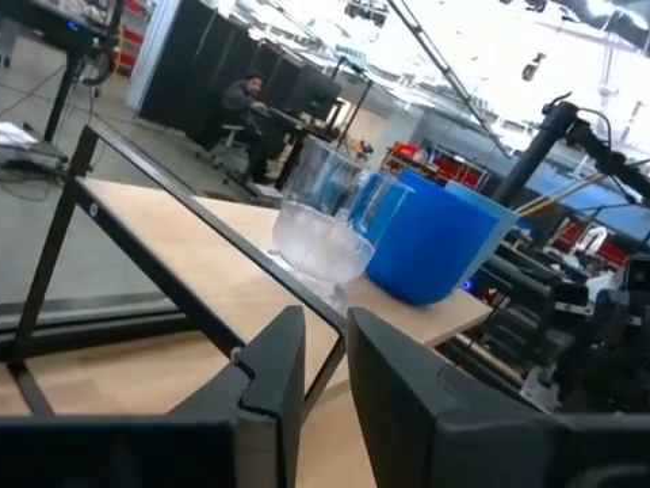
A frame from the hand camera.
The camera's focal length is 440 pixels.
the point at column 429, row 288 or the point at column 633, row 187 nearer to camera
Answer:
the point at column 429, row 288
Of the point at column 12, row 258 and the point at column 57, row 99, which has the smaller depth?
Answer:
the point at column 12, row 258
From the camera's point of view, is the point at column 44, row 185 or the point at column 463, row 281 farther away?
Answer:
the point at column 44, row 185
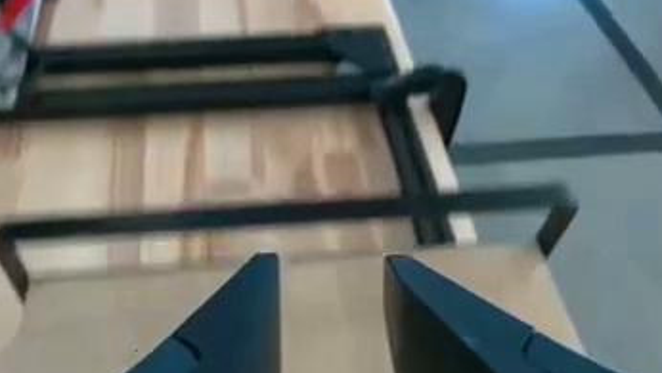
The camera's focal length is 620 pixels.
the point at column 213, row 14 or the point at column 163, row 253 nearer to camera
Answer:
the point at column 163, row 253
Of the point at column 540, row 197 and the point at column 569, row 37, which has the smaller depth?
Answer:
the point at column 540, row 197
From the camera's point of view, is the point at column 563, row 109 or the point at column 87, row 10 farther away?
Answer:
the point at column 563, row 109
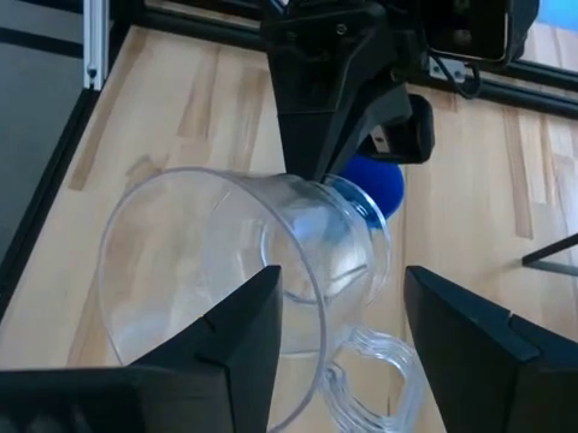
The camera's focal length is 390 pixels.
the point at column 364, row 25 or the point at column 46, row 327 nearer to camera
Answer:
the point at column 364, row 25
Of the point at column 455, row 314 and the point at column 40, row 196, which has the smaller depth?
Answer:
the point at column 455, row 314
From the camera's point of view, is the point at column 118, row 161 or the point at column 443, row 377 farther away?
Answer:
the point at column 118, row 161
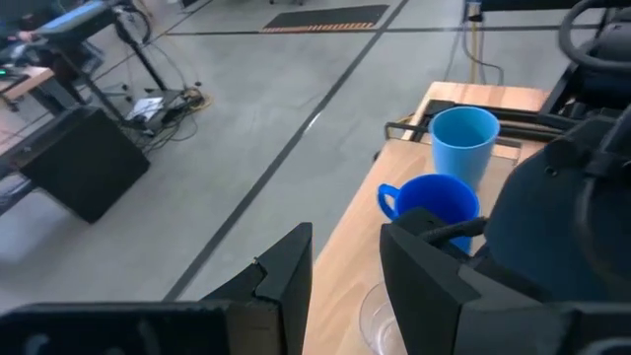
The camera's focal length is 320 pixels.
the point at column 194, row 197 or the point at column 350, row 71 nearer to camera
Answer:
the point at column 194, row 197
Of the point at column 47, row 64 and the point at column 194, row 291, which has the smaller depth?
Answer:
the point at column 194, row 291
